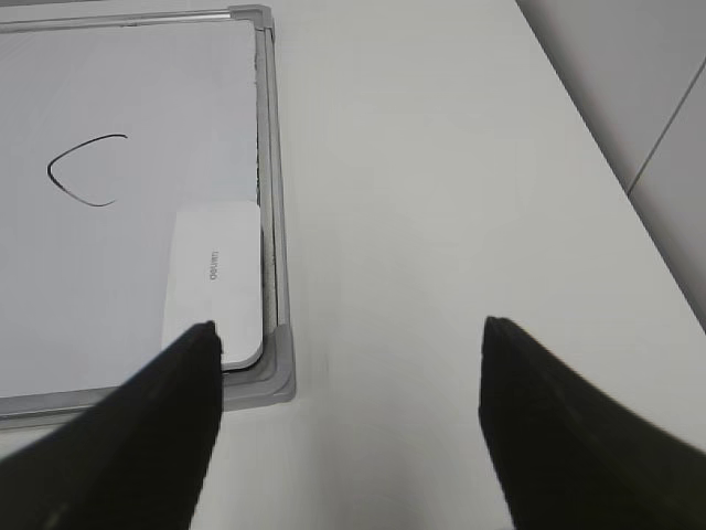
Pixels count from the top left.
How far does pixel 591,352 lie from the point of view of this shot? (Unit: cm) Depth: 36.9 centimetres.
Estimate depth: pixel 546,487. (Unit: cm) Estimated at 8.9 centimetres.
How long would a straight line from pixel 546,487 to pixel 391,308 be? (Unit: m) Approximately 0.299 metres.
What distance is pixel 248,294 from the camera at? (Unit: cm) The camera is 36.0 centimetres from pixel 248,294.
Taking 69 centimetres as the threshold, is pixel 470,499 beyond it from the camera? No.
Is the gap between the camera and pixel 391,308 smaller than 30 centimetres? No.
